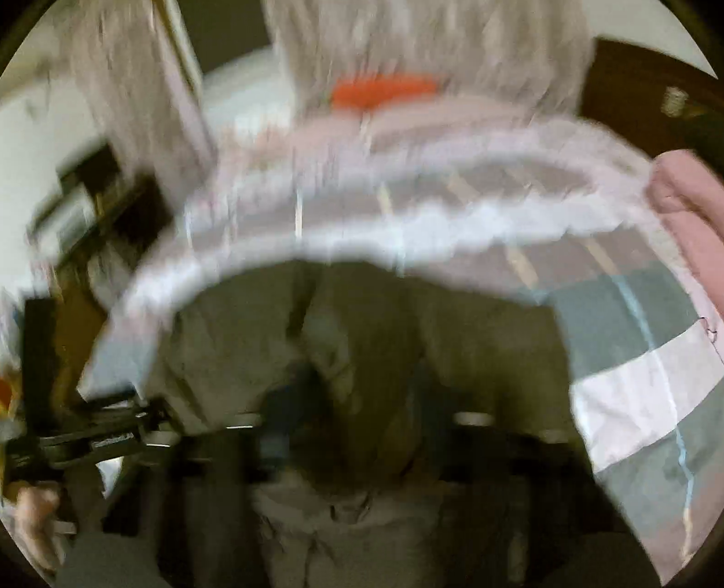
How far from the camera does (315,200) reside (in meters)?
0.79

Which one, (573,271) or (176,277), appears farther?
(176,277)

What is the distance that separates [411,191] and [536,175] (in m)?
0.40

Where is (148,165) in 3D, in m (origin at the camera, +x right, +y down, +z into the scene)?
(-1.549, -0.946, 1.465)

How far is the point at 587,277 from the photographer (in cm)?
40.3

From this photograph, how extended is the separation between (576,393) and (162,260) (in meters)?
1.14

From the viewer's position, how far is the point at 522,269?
0.46 metres

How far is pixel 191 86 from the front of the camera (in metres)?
1.22

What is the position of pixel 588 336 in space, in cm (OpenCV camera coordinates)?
(35.3, 6.5, 33.2)

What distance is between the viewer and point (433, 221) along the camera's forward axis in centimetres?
60.4

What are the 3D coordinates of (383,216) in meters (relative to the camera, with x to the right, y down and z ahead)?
(0.050, -0.186, 0.657)

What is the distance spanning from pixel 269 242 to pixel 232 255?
0.363 ft

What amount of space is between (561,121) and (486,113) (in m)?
0.54

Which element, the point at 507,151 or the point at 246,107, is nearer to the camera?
the point at 507,151

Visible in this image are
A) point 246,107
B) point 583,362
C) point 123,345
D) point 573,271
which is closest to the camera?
point 583,362

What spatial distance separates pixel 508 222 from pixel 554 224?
0.11m

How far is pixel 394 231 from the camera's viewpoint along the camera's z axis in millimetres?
604

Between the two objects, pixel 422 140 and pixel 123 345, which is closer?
pixel 123 345

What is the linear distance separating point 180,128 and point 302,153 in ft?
3.34

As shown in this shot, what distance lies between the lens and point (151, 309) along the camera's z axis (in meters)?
0.62

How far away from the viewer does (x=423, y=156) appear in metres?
0.88

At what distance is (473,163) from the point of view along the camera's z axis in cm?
78.0

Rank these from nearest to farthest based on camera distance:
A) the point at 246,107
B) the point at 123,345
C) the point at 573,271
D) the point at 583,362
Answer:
the point at 583,362 → the point at 573,271 → the point at 123,345 → the point at 246,107
